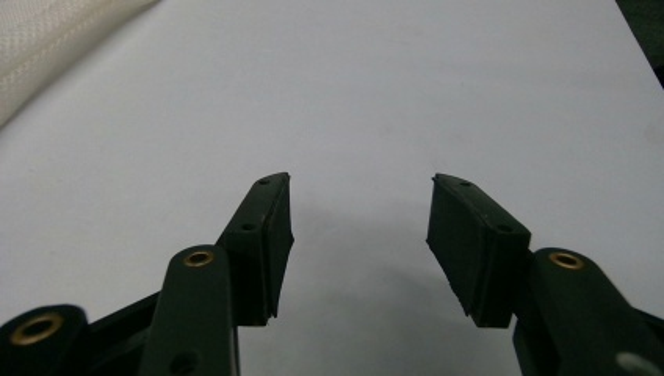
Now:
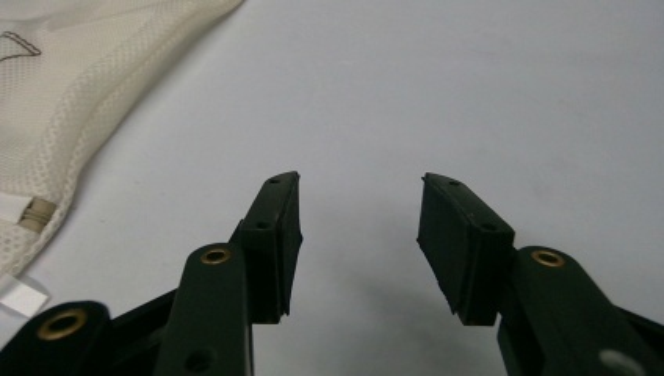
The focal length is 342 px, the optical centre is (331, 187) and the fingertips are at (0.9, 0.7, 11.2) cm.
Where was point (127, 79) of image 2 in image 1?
[26, 62]
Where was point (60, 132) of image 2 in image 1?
out of view
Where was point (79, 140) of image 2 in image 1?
out of view
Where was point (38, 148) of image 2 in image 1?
out of view
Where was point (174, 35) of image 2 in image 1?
[86, 19]
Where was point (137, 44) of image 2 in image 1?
[39, 26]
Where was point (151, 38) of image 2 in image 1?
[56, 20]
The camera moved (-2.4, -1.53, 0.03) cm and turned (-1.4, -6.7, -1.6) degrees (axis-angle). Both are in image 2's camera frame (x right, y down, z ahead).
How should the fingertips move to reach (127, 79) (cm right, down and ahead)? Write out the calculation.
Match in image 1: (26, 62)
Lens distortion: small
With the camera's turn undone = (26, 62) rotated by (1.4, 6.7, 1.6) degrees = (92, 57)
Shift in x = 92 - 127 = -35 px
Pixels from centre = 92 - 331 = -239 px
Depth = (focal length * move right - pixels from centre * move ahead) / shift = (342 * (-2.4) - (-239) * 0.03) / (-35) = (-820.8 - (-7.17)) / (-35) = -813.63 / (-35) = 23.2 cm
Right of the camera ≈ -13.9 cm
Down from the camera ≈ -7.5 cm
From the fingertips = (right, down, depth) - fingertips = (-13.9, -7.5, 23.2) - (0.9, 0.7, 11.2) = (-14.8, -8.2, 12.0) cm
Is that point where the fingertips would close? no
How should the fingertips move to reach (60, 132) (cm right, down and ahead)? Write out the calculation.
Match in image 1: out of view, so can't triangulate
Depth ≈ 20.0 cm
Right of the camera ≈ -16.1 cm
Down from the camera ≈ -3.3 cm
From the fingertips = (right, down, depth) - fingertips = (-16.1, -3.3, 20.0) - (0.9, 0.7, 11.2) = (-17.0, -4.0, 8.8) cm
Is that point where the fingertips would close? no
